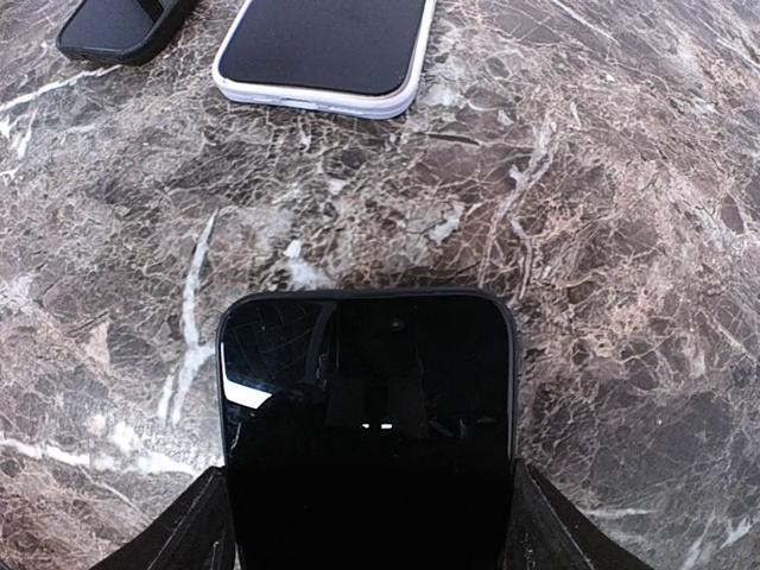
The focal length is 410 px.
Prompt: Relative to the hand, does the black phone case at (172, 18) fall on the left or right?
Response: Relative to my fingers, the black phone case at (172, 18) is on my left.

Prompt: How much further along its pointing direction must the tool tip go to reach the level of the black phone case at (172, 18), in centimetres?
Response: For the fingertips to be even with the black phone case at (172, 18), the arm must advance 11.4 centimetres.

